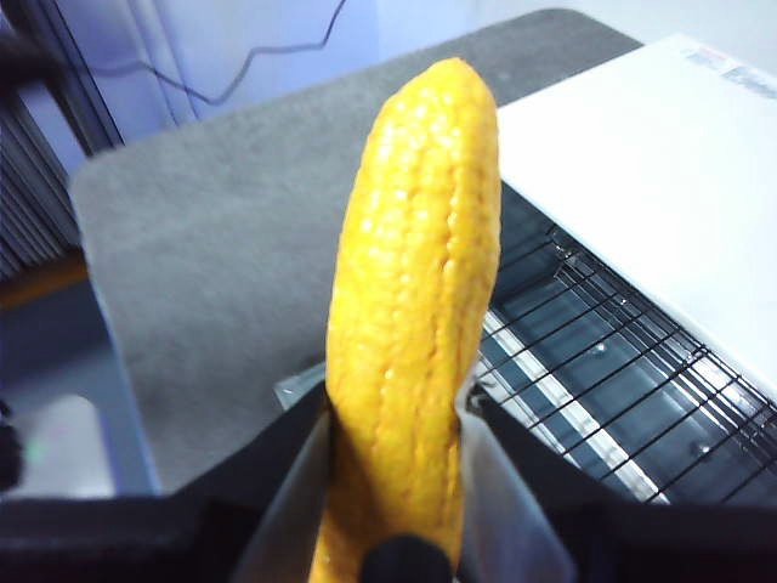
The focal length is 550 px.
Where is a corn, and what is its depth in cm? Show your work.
Position in the image: (419, 239)
Endpoints: (331, 313), (480, 333)
Size in pixels = √((480 − 331)² + (333 − 313)²) = 150 px
Actual size ≈ 3.2 cm
Depth = focal length × actual size / size in pixels = 550 × 3.2 / 150 = 11.7 cm
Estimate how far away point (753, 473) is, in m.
0.373
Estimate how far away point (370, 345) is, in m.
0.111
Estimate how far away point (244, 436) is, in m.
0.424
